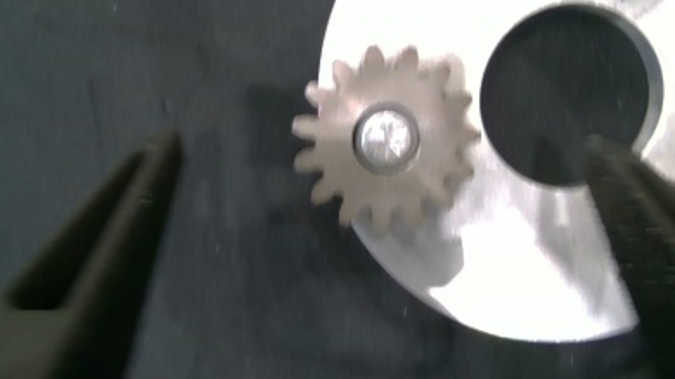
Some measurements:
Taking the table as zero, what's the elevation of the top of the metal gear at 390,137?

It reaches 0.032 metres.

